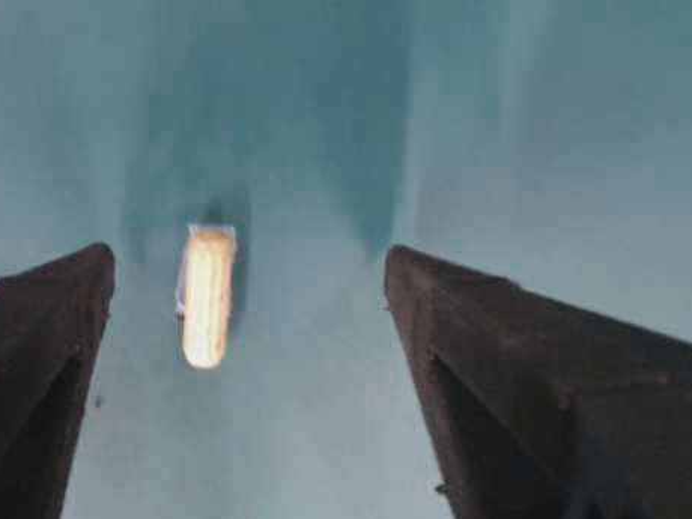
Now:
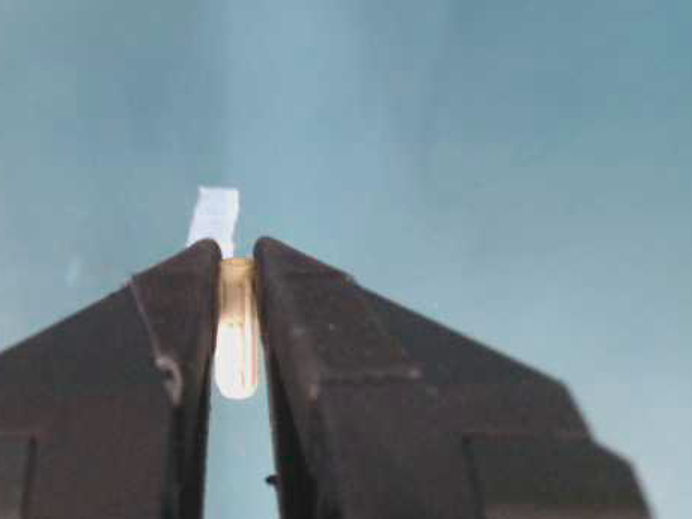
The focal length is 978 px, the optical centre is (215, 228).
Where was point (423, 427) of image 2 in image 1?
on the gripper
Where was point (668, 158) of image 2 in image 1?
out of view
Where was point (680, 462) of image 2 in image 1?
out of view
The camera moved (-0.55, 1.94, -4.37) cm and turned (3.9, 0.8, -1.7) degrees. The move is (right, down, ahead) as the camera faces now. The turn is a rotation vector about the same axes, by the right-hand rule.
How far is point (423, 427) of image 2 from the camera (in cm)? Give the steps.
Match in image 1: it moves with the camera, so can't triangulate
Depth ~ 7.4 cm
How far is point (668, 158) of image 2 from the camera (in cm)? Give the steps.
Match in image 1: out of view, so can't triangulate
Depth ~ 21.3 cm
